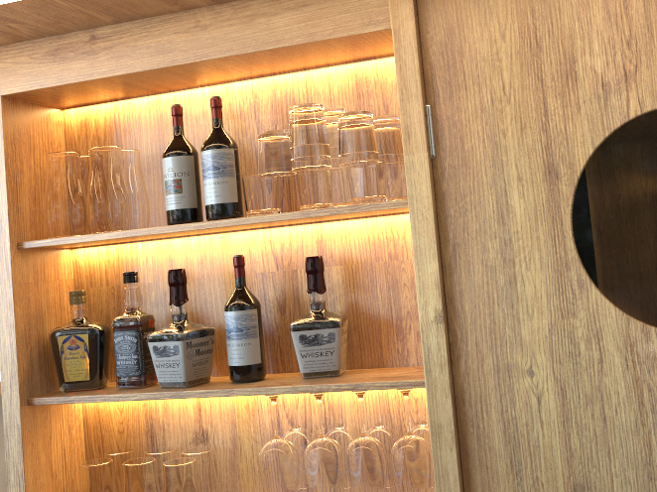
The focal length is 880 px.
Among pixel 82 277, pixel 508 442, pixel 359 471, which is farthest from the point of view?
pixel 82 277

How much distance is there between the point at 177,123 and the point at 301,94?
1.02 ft

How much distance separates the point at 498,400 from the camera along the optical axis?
180cm

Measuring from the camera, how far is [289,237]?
2.19 metres

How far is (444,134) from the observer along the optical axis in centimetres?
183

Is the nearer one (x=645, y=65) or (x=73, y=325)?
(x=645, y=65)

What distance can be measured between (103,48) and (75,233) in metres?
0.45

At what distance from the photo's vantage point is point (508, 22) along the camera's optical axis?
5.85 ft

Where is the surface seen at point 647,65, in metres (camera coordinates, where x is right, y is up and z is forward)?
(0.63, 0.35, 1.69)

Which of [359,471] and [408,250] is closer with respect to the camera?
[359,471]

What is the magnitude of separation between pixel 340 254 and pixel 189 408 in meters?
0.57

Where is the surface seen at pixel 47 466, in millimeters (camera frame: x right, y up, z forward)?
(-695, -545, 2253)

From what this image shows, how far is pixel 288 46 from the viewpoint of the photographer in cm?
193

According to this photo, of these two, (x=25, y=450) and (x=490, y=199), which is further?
(x=25, y=450)

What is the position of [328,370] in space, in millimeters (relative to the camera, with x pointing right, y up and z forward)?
(1, -282, 2029)

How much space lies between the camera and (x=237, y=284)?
211 cm

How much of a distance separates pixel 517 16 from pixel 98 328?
1252 mm

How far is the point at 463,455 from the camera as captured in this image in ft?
6.01

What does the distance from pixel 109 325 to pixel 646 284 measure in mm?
1309

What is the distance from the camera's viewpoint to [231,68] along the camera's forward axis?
210 centimetres

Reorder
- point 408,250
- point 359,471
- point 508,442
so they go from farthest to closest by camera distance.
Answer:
1. point 408,250
2. point 359,471
3. point 508,442

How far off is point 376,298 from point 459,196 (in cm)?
40

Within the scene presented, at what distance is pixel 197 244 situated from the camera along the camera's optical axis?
2.28 meters
